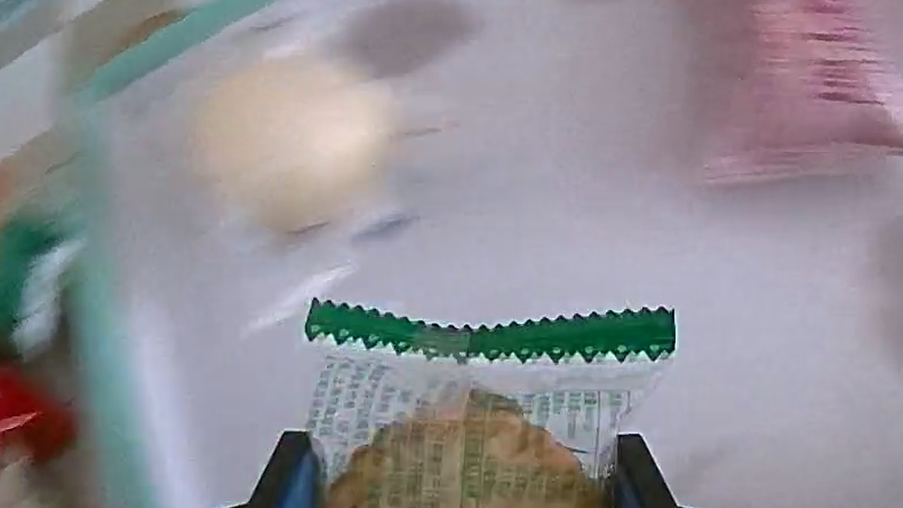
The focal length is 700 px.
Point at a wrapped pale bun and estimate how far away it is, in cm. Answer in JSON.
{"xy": [294, 139], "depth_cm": 18.0}
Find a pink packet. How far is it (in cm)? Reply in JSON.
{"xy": [806, 30], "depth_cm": 15.5}
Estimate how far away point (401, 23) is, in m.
0.230
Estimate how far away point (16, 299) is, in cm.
18.3
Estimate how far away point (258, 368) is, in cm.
20.3
